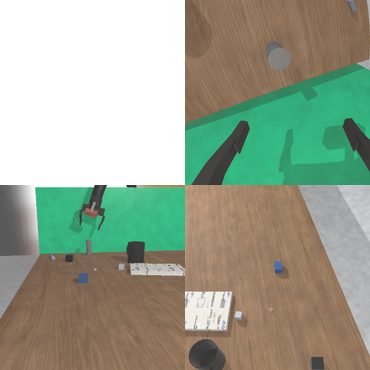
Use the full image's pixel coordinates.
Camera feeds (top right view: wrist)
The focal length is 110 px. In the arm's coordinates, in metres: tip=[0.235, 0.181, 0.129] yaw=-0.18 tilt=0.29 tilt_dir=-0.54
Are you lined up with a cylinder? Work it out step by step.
Cylinder: at (277, 56)
Spot straight below the gripper: (276, 71)
Offset right in the picture: about -0.004 m
Offset up in the picture: about 0.053 m
Picture right, in the arm's axes = (cos(yaw), sin(yaw)) = (cos(-0.18), sin(-0.18)) = (0.984, -0.179)
Picture up, in the arm's axes = (-sin(yaw), cos(yaw)) = (0.179, 0.984)
Move = offset right * picture right + offset up * picture up = -0.004 * (0.984, -0.179) + 0.053 * (0.179, 0.984) = (0.006, 0.053) m
Target = tip + move = (0.235, 0.181) + (0.006, 0.053) = (0.241, 0.234) m
Length of the move = sqrt(0.006^2 + 0.053^2) = 0.053 m
Lined up (within 0.02 m)? 0.053 >= 0.02, so no
